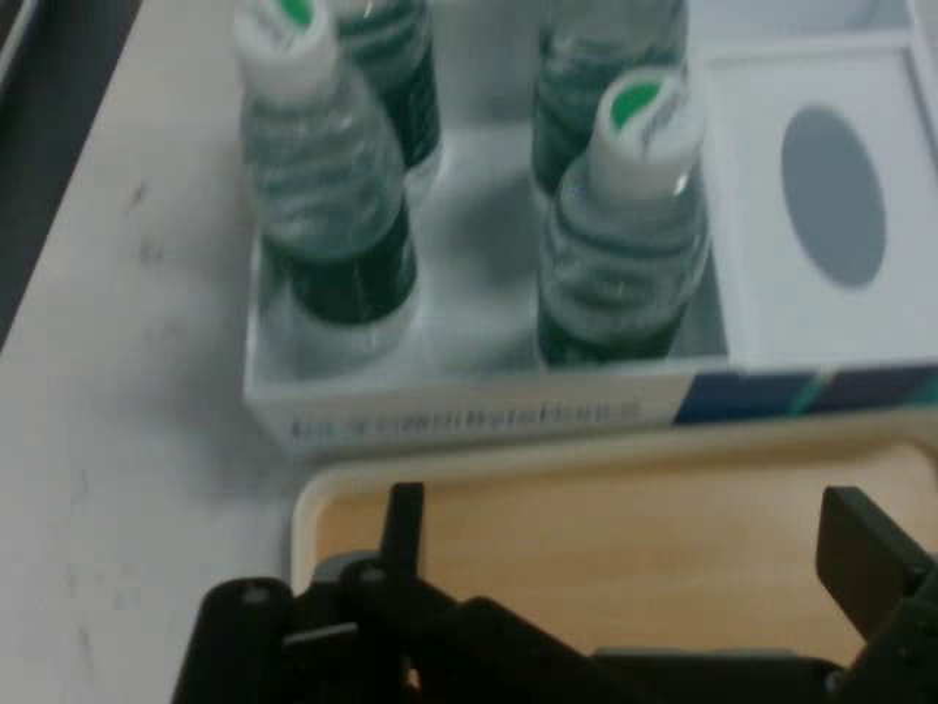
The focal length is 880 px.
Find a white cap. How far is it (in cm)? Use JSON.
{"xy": [647, 143], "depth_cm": 25.2}
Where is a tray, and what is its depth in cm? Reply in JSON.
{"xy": [669, 539], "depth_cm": 39.3}
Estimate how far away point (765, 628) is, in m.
0.377
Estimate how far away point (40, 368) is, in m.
0.443
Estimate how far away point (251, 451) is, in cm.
42.1
